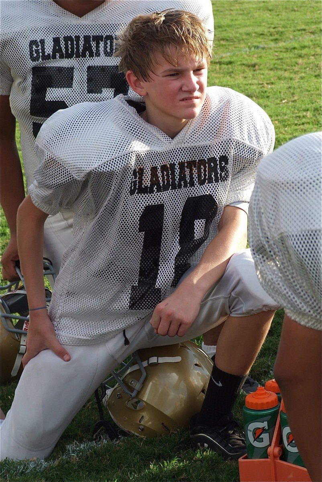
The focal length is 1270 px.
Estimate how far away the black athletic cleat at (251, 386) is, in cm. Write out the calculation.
Edge pixels: (254, 380), (245, 393)
Actual size ≈ 6.3 cm
Size in the image = √((254 - 245)² + (393 - 380)²) = 16 px
Depth = focal length × actual size / size in the image = 1270 × 6.3 / 16 = 500.1 cm
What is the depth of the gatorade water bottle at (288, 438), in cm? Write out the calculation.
Edge pixels: (281, 401), (303, 467)
Actual size ≈ 18.8 cm
Size in the image = √((303 - 281)² + (467 - 401)²) = 70 px
Depth = focal length × actual size / size in the image = 1270 × 18.8 / 70 = 341.1 cm
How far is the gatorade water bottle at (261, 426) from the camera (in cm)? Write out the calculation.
Edge pixels: (261, 386), (261, 459)
Actual size ≈ 20.6 cm
Size in the image = 459 - 386 = 73 px
Depth = focal length × actual size / size in the image = 1270 × 20.6 / 73 = 358.4 cm
